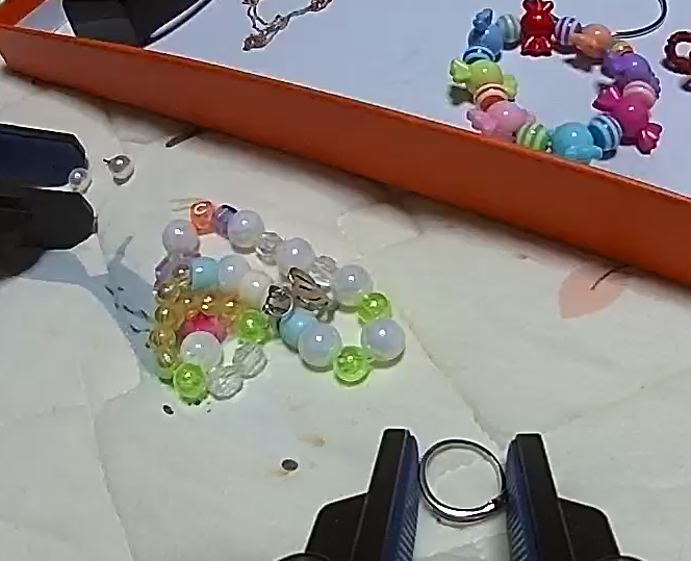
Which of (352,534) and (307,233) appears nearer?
(352,534)

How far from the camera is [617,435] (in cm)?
11.8

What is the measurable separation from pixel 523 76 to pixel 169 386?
0.448 ft

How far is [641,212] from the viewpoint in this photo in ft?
0.407

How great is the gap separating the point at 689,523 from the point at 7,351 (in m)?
0.174

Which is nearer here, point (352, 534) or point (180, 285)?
point (352, 534)

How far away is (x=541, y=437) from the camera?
4.48 inches

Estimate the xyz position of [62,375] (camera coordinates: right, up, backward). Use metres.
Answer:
(-0.075, -0.024, -0.156)

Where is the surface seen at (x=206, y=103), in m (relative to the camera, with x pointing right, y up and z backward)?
(-0.043, 0.052, -0.185)

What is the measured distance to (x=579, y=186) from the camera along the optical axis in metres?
0.129

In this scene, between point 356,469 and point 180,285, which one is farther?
point 180,285

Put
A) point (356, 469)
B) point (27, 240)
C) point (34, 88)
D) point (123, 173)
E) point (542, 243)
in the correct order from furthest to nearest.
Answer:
point (34, 88) → point (123, 173) → point (27, 240) → point (542, 243) → point (356, 469)

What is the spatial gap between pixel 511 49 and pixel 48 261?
161 mm

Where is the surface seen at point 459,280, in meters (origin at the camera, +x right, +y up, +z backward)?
(0.027, 0.000, -0.149)

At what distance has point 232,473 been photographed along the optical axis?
0.131 metres

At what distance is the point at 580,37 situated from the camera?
179 millimetres

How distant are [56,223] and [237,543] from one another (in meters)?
0.110

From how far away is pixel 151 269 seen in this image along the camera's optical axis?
6.74 inches

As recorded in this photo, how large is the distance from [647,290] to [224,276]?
101 mm

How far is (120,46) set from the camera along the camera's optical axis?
18.7 centimetres

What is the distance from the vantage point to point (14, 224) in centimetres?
16.7

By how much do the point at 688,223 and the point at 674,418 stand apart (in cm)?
4.1

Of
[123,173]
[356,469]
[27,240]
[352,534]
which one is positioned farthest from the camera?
[123,173]
